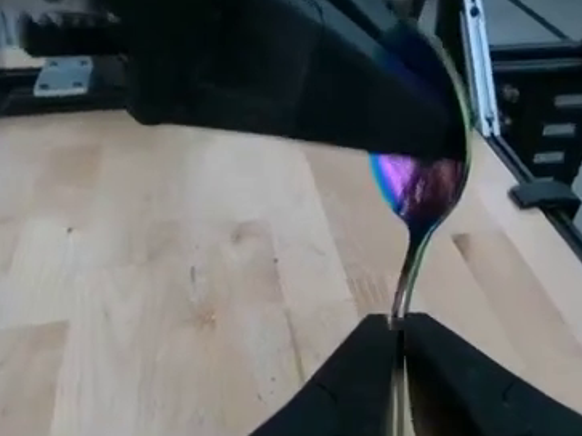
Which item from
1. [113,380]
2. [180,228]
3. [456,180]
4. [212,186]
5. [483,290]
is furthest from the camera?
[212,186]

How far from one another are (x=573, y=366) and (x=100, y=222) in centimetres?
36.1

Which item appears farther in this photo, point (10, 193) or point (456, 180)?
point (10, 193)

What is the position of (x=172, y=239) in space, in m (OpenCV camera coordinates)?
(-0.090, 0.017, 0.409)

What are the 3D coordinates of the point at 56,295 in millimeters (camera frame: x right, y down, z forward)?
(-158, 53, 369)

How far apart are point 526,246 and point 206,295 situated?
0.249 meters

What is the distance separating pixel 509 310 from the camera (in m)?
0.345

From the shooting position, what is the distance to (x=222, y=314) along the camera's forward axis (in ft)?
1.152

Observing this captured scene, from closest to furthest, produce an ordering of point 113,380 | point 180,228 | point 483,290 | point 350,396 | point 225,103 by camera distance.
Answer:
1. point 350,396
2. point 225,103
3. point 113,380
4. point 483,290
5. point 180,228

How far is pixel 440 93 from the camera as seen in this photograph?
4.54 inches

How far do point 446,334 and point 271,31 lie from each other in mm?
78

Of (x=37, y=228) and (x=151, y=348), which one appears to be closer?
(x=151, y=348)

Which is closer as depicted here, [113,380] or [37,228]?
[113,380]

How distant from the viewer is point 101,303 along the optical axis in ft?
1.189

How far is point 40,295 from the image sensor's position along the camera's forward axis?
36.9 centimetres

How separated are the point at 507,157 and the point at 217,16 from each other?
432 mm

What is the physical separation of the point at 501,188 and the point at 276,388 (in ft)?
0.913

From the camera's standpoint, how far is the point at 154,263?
39.0cm

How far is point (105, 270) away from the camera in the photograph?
387 mm

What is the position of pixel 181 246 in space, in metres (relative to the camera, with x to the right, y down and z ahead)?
(-0.082, 0.022, 0.404)

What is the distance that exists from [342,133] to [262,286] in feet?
0.851

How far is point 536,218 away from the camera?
419mm

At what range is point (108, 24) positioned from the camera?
127 millimetres
